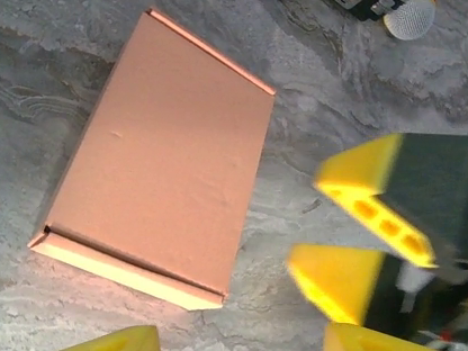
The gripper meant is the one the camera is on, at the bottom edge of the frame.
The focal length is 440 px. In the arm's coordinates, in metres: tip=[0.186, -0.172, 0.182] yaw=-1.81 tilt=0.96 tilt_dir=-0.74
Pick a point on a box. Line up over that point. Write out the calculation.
Box: at (146, 215)
Spot straight below the gripper: (53, 347)
Gap right in the image: about 0.028 m
Gap up in the image: about 0.064 m
Image right, in the arm's axes = (cos(yaw), sin(yaw)) = (cos(-1.81), sin(-1.81)) = (-0.237, -0.972)
Image up, in the arm's axes = (-sin(yaw), cos(yaw)) = (0.972, -0.237)
Move = gap right * image right + gap up * image up = 0.028 * (-0.237, -0.972) + 0.064 * (0.972, -0.237) = (0.056, -0.042) m
Target = tip + move = (0.186, -0.172) + (0.056, -0.042) = (0.242, -0.214) m
Length of the move = sqrt(0.056^2 + (-0.042)^2) = 0.070 m
Lined up to begin with (within 0.02 m)? 0.070 >= 0.02, so no
